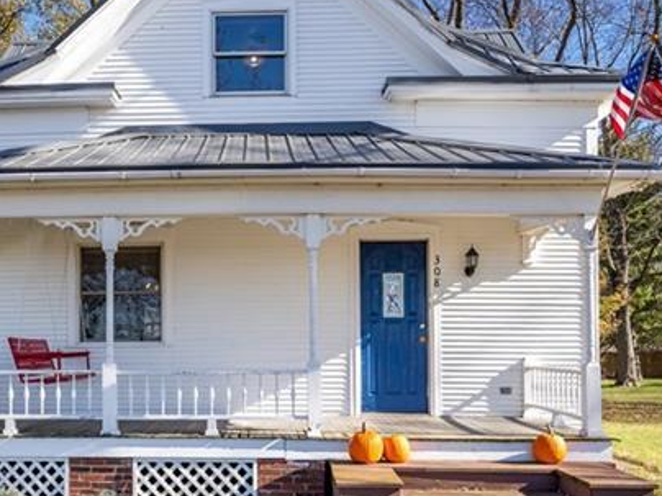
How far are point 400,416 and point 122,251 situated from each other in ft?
14.7

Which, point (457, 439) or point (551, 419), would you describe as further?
point (551, 419)

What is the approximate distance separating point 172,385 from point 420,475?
3.87 m

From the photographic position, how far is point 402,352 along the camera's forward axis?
418 inches

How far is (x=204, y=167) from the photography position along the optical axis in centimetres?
846

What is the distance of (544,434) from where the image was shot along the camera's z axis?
8.24 metres

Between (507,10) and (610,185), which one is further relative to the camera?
(507,10)

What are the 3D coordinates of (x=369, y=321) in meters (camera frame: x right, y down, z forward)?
(0.49, 1.06, 10.61)

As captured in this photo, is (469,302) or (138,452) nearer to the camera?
(138,452)

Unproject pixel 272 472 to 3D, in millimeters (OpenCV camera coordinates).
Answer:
(-654, 2474, 8063)

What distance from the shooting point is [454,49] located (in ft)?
37.1

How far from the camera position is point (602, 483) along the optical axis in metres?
7.15

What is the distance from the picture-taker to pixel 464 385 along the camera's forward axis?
34.7 ft

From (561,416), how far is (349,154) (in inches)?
168

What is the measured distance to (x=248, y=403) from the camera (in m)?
10.2

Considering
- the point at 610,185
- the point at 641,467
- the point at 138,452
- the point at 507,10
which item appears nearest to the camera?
the point at 138,452

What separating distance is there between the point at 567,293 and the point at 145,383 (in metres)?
5.96

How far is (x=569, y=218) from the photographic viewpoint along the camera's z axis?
921 centimetres

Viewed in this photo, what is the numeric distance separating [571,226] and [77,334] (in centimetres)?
651

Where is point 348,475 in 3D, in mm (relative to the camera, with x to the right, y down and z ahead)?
(148, 2243, 7280)

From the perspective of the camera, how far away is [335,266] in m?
10.6

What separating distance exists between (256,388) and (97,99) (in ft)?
15.2

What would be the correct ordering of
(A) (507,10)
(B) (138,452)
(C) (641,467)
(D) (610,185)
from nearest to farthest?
(B) (138,452)
(D) (610,185)
(C) (641,467)
(A) (507,10)
